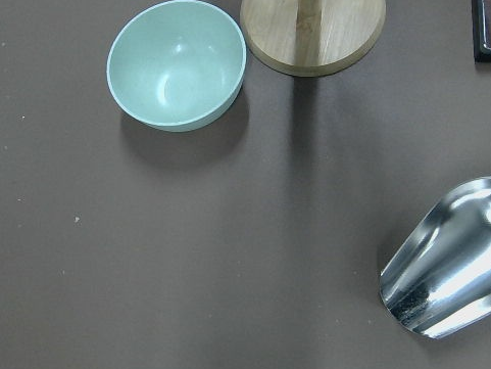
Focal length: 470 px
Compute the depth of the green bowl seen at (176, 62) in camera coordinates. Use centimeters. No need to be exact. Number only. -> 49
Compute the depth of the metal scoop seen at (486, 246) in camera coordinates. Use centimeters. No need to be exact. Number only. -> 39
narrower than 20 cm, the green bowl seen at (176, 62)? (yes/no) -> yes
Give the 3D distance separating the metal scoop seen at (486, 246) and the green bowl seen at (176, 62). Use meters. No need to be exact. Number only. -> 0.34
